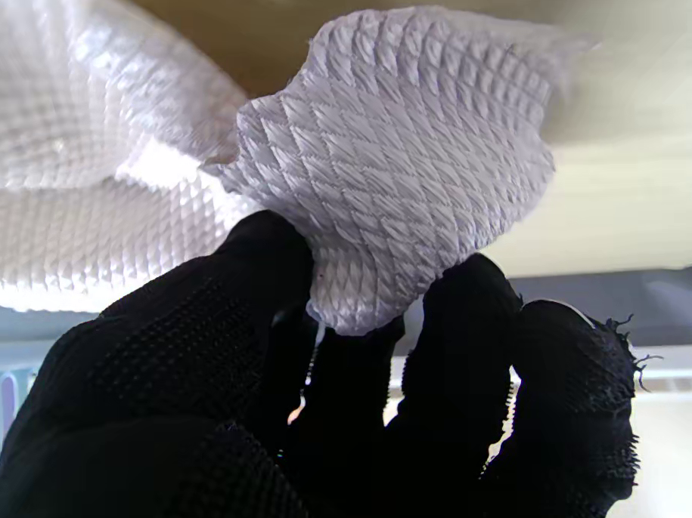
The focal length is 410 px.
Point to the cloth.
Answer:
[398,173]

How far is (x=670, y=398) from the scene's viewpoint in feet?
1.617

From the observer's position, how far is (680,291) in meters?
0.494

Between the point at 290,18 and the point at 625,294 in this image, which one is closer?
the point at 290,18

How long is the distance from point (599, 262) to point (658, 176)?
27.8 centimetres

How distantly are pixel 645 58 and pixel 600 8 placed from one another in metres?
0.028

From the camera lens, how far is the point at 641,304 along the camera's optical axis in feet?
1.635

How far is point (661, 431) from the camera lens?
1.594 feet

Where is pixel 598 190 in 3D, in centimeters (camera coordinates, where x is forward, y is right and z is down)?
(20.7, 11.9, -3.2)

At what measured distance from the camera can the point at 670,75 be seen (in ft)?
0.374

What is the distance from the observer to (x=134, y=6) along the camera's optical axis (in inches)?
2.92

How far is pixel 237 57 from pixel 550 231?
254 mm

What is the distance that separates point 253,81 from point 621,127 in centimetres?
11.9

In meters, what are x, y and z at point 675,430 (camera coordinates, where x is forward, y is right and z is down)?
(0.485, 0.363, 0.191)

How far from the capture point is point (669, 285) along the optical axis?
1.624 feet

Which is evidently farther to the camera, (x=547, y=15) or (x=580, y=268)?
(x=580, y=268)

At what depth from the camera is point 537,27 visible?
3.53 inches

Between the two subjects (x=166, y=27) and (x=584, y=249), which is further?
(x=584, y=249)
